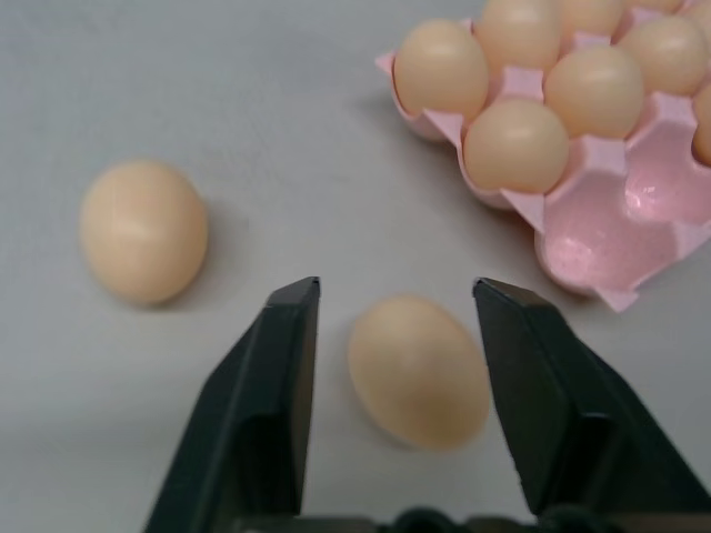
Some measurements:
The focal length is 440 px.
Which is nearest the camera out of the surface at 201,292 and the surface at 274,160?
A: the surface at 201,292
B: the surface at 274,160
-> A
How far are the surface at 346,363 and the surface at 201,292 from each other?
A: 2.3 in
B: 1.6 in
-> A
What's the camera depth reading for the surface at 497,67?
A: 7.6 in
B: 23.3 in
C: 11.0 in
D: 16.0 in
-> A
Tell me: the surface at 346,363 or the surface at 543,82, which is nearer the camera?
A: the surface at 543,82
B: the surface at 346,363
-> B
